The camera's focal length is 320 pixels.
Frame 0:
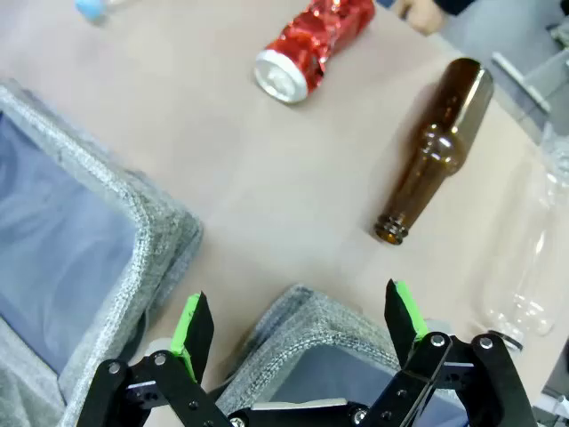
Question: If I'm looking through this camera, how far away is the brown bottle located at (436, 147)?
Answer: 0.231 m

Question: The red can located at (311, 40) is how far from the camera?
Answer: 0.228 m

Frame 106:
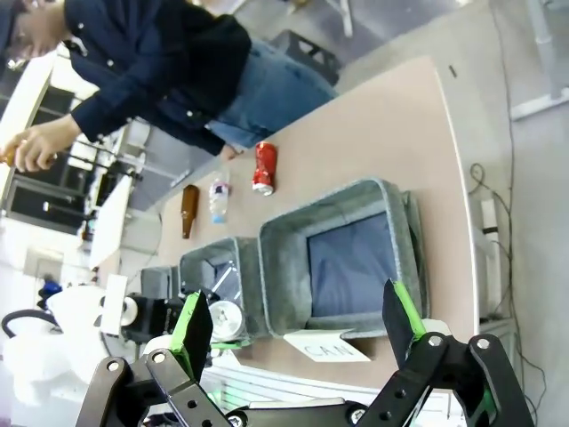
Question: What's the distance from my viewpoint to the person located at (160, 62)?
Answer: 0.623 m

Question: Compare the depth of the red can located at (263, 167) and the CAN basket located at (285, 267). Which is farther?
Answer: the red can

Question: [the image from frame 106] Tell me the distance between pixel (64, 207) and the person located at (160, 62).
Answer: 5.637 m

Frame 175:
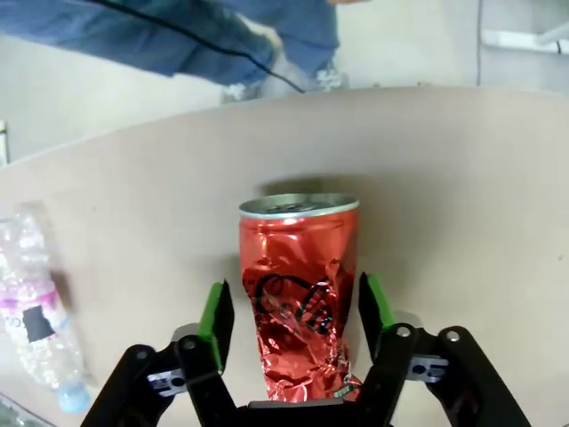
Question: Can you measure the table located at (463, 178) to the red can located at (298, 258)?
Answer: 0.094 m

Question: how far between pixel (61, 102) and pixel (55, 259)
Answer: 1.247 m

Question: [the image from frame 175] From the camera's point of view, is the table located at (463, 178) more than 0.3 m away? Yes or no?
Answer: no

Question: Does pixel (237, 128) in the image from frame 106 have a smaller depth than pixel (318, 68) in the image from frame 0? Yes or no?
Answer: no

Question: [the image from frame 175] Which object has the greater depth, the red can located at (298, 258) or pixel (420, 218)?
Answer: pixel (420, 218)

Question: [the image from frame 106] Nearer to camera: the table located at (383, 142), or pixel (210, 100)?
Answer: the table located at (383, 142)

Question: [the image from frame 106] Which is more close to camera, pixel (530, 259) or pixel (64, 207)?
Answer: pixel (530, 259)

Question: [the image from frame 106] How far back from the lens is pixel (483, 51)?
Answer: 1.286 m

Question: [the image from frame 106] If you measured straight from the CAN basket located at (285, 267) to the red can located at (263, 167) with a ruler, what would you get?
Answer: 0.272 m

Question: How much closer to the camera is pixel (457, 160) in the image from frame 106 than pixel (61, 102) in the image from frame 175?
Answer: 0.595 m

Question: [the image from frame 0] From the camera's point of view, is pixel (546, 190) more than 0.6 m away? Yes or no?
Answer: no

